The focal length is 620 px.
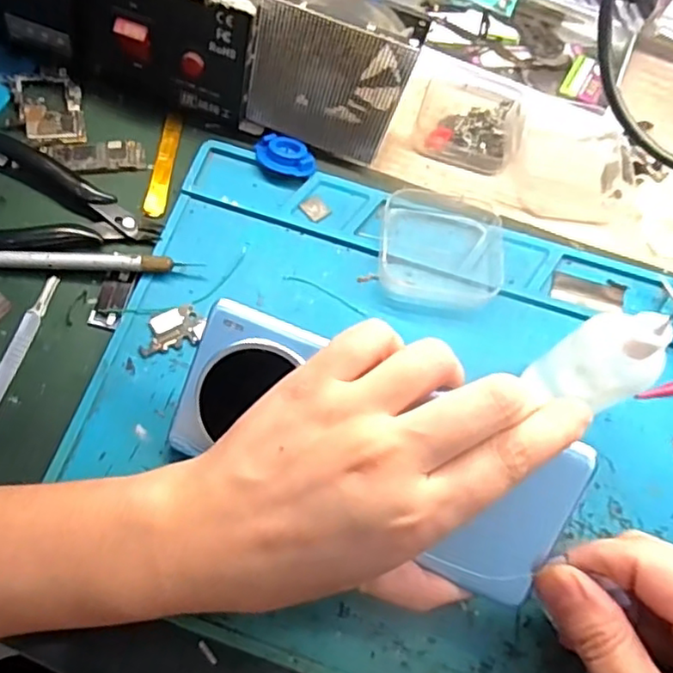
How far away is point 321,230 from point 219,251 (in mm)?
59

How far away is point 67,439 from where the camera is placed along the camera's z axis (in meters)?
0.276

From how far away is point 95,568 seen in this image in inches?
8.20

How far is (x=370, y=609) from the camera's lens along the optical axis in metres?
0.274

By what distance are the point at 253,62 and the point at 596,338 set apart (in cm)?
21.8

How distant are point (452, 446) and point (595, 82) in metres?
0.315

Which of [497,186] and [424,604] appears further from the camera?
[497,186]

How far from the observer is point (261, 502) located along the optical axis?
22.3 cm

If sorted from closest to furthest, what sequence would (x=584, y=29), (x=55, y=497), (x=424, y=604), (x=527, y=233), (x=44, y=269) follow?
(x=55, y=497)
(x=424, y=604)
(x=44, y=269)
(x=527, y=233)
(x=584, y=29)

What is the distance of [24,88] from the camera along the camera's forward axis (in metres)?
0.352

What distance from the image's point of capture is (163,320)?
31.0 centimetres

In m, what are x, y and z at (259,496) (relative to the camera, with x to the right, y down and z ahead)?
(-0.029, 0.058, 0.224)

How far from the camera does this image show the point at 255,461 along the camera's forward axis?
0.230 m

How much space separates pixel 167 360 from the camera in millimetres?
303

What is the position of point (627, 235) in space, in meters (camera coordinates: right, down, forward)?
(0.165, -0.059, 0.398)

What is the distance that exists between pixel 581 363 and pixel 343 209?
14.9 cm

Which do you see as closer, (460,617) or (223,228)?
(460,617)

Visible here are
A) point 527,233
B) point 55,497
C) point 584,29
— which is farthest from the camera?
point 584,29

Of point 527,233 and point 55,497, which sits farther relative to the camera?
point 527,233

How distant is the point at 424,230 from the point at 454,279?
3.4 cm

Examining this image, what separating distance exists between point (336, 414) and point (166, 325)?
11.9cm

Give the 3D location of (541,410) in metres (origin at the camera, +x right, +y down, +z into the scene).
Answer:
(0.074, 0.028, 0.249)

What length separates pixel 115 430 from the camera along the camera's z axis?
0.930 feet
